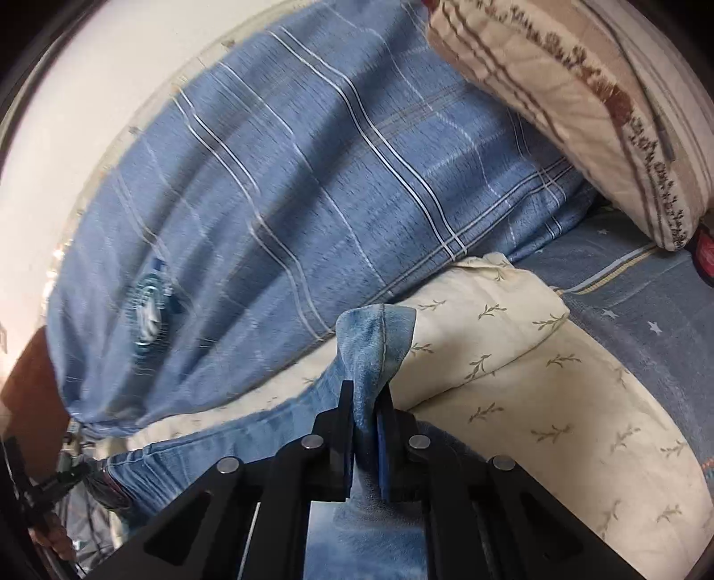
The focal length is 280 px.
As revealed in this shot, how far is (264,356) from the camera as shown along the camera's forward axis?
0.30m

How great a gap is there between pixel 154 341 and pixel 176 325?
48mm

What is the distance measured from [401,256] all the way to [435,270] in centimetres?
3.6

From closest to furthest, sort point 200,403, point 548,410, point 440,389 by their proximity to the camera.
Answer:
point 548,410 < point 440,389 < point 200,403

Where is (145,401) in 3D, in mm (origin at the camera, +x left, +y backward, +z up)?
(390, -361, -156)

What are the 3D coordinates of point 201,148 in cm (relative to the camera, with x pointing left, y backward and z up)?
(19.6, -24.6, 20.3)

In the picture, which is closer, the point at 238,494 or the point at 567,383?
the point at 238,494

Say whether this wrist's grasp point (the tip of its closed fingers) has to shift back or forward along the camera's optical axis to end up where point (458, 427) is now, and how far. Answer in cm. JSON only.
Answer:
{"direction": "forward", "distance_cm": 4.0}

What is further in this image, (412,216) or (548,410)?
(412,216)

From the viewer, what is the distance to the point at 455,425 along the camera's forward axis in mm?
171

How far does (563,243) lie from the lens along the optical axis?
9.94 inches

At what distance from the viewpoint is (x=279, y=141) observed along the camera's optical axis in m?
0.24

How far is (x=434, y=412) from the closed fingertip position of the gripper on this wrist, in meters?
0.08

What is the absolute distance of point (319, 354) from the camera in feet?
0.94

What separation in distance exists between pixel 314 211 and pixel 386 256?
9.1cm

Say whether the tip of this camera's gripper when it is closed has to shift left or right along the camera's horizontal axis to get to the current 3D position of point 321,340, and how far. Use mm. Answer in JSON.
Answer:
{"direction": "left", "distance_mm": 44}

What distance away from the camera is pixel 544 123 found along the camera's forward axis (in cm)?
14.9

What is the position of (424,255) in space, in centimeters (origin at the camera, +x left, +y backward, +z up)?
(-5.9, -25.3, 5.6)

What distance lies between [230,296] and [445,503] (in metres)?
0.30

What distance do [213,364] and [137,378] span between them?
0.17 metres

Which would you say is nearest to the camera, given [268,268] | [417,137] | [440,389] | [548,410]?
[548,410]

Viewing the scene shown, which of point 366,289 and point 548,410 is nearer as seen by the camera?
point 548,410

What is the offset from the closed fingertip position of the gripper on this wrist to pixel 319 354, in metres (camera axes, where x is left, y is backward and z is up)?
(0.046, -0.157, -0.006)

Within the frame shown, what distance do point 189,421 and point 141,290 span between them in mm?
219

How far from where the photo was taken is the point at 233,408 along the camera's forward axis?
1.052 ft

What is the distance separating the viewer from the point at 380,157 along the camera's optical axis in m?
0.25

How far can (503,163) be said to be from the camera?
0.763 ft
